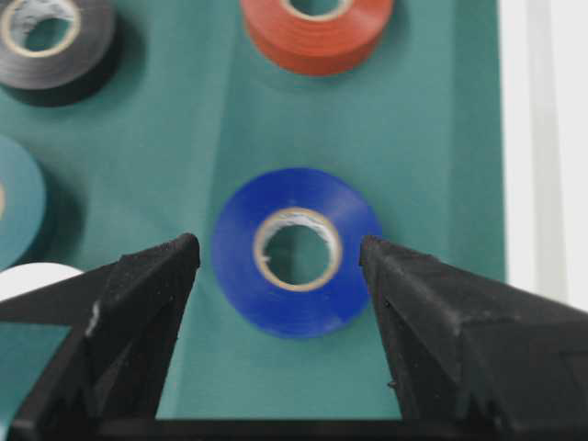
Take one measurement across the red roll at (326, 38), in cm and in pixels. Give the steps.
True size ≈ 6.3 cm
Edges: (251, 38), (378, 38)
Size in the image = 378 - 251 = 127 px
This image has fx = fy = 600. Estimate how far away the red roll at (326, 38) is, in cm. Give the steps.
Depth = focal length · true size / size in the image = 600 · 6.3 / 127 = 29.8 cm
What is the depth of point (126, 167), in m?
0.286
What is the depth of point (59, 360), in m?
0.079
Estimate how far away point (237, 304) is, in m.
0.251
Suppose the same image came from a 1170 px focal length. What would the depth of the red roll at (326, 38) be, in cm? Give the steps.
Depth = focal length · true size / size in the image = 1170 · 6.3 / 127 = 58.0 cm
